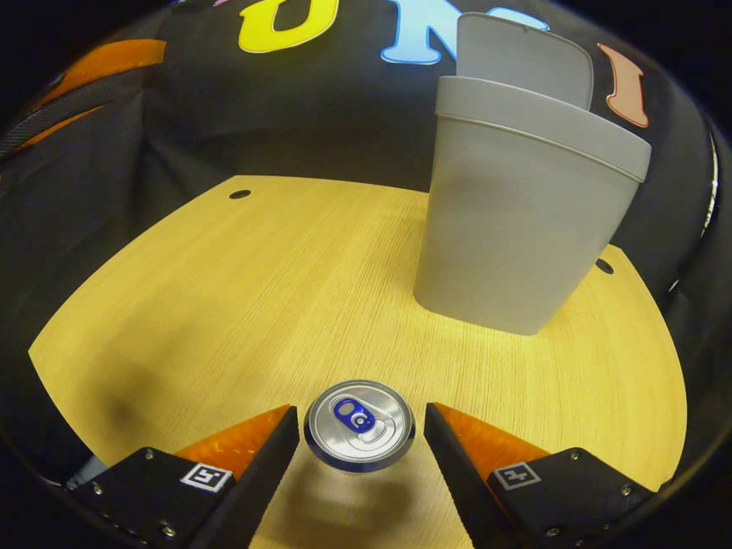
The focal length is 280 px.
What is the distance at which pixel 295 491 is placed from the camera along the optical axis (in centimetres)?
15.1

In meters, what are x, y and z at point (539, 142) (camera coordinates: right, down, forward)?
(0.137, -0.123, 0.159)

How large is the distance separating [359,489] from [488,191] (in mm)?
309

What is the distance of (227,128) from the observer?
0.564m

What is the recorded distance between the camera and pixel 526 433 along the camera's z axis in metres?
0.190

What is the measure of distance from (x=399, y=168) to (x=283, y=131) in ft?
1.010

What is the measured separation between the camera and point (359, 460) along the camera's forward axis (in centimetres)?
11.2

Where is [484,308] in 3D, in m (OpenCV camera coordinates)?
(0.136, 0.042, 0.286)

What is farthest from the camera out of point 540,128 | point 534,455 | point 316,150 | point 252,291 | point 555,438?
point 316,150

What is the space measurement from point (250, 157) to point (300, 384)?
679 mm

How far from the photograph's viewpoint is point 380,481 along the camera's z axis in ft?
0.535

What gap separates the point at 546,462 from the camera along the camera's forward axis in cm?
5.8

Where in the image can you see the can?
[360,425]

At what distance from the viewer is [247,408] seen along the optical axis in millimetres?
212

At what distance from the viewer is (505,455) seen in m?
0.077

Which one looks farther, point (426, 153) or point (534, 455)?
point (426, 153)

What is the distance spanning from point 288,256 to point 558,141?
38.1 centimetres

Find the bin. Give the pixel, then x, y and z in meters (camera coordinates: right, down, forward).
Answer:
(526, 210), at (0.140, -0.066, 0.202)

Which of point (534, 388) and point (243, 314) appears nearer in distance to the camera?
point (534, 388)
